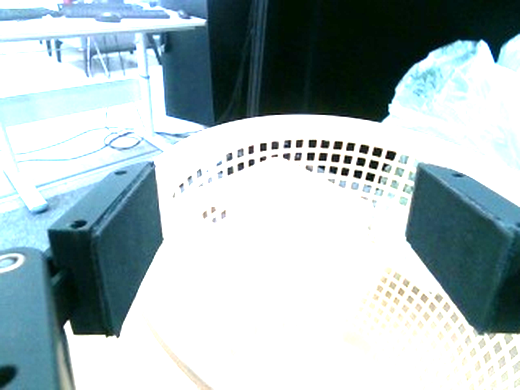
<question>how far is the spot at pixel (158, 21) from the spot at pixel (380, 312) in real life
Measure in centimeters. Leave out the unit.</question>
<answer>159</answer>
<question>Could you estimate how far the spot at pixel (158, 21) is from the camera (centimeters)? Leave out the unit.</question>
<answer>155</answer>
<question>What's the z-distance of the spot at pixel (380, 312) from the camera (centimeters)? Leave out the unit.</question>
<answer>36</answer>
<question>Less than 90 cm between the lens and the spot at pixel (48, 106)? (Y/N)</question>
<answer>N</answer>
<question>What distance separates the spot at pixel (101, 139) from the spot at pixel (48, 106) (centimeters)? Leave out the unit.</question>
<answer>47</answer>
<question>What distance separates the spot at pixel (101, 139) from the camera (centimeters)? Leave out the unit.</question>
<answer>217</answer>
